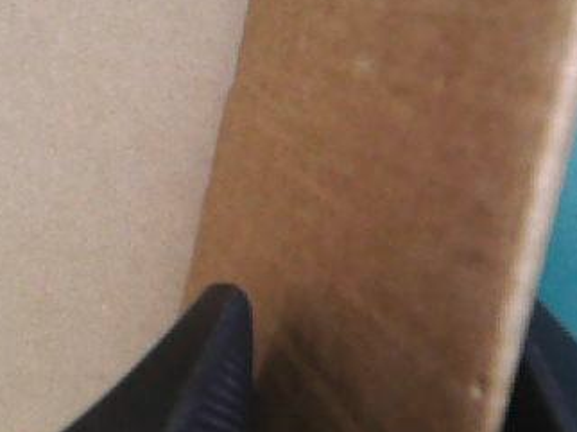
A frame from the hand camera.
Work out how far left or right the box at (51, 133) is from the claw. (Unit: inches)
2.8 inches left

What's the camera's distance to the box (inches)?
7.8 inches

